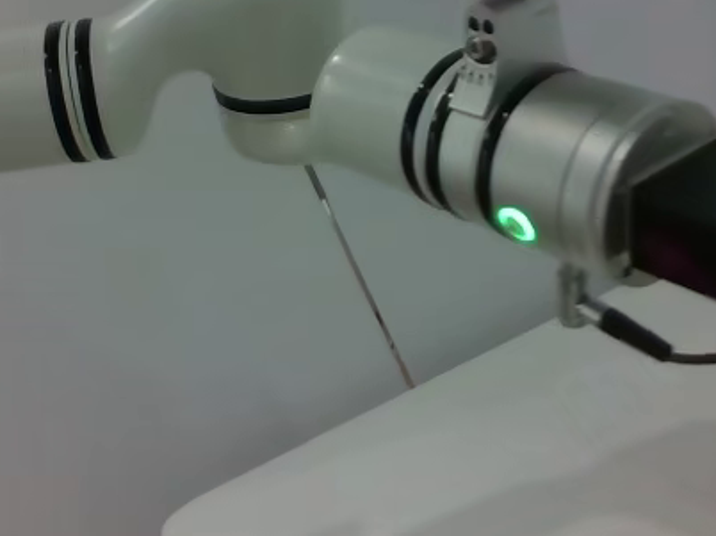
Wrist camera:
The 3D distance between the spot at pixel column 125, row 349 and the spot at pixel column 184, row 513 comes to one hundred forty-eight millimetres.
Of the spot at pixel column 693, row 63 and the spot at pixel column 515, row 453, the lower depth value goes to the spot at pixel column 515, row 453.
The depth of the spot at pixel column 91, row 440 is eight hundred eighty-five millimetres.
